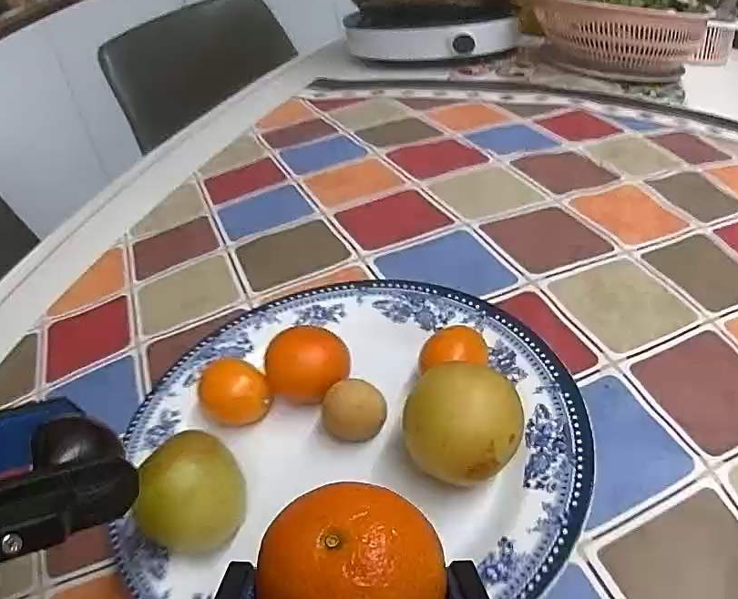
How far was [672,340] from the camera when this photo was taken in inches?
10.72

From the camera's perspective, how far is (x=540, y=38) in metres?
0.80

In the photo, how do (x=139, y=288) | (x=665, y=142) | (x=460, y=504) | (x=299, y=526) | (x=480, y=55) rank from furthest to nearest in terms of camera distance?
(x=480, y=55) > (x=665, y=142) > (x=139, y=288) > (x=460, y=504) > (x=299, y=526)

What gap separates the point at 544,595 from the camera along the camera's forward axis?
16.7 cm

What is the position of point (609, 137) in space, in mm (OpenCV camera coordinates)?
(219, -159, 476)

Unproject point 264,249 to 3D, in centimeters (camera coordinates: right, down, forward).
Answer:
(-7.2, -3.6, 39.2)

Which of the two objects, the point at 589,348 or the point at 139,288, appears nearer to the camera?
the point at 589,348

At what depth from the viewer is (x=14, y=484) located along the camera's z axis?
102mm

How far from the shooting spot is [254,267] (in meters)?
0.38

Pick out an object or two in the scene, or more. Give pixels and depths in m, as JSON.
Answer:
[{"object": "blue-and-white plate", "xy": [560, 426], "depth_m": 0.224}]

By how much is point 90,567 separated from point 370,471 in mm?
138

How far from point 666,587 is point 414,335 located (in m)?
0.17

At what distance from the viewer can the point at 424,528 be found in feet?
0.34

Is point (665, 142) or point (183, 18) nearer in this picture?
point (665, 142)

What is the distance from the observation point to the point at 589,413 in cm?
24.3

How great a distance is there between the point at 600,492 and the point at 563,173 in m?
0.29

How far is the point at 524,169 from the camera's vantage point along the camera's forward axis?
436 millimetres

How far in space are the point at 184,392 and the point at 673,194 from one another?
1.231 feet
